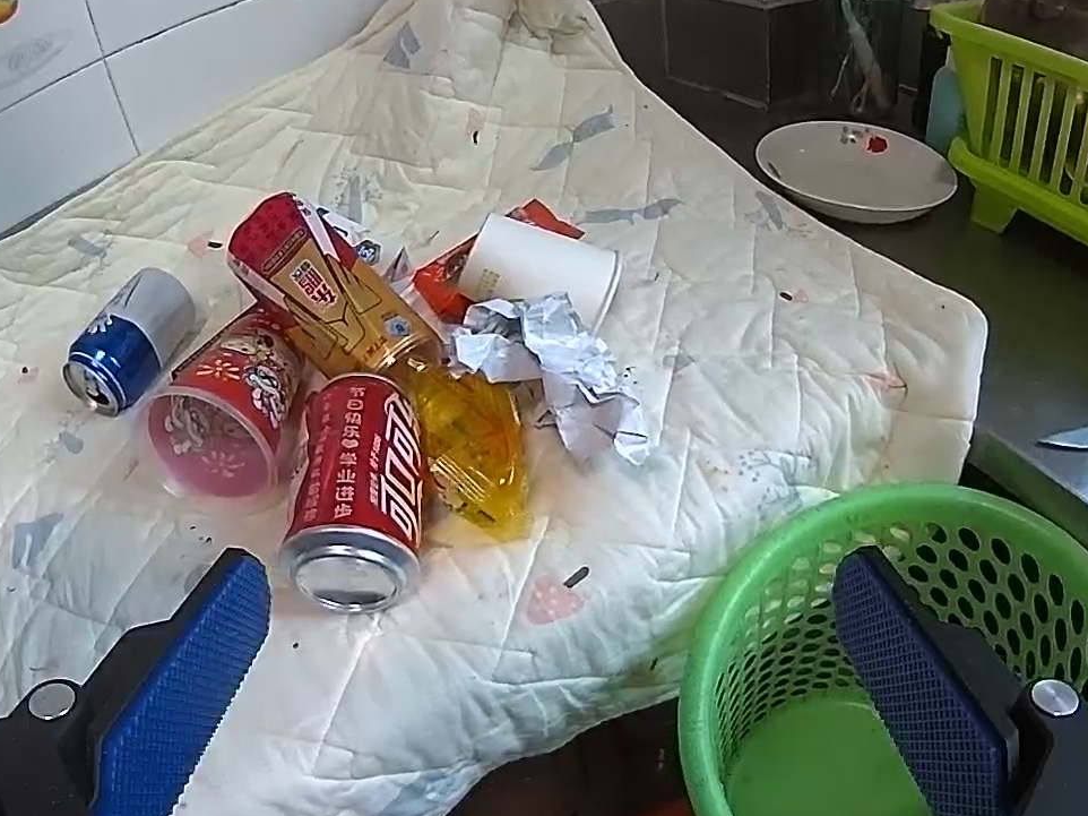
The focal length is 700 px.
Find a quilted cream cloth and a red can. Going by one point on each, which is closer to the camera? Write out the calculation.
Quilted cream cloth: at (801, 367), depth ≈ 40.0 cm
Red can: at (348, 556), depth ≈ 27.8 cm
Comparison: 27.8 < 40.0
Answer: red can
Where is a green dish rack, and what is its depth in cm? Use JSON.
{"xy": [1058, 127], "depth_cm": 39.8}
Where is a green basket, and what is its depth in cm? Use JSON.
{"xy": [806, 801], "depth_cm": 42.7}
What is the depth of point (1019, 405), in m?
0.362
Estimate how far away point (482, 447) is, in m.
0.337
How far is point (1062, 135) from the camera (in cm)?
39.5
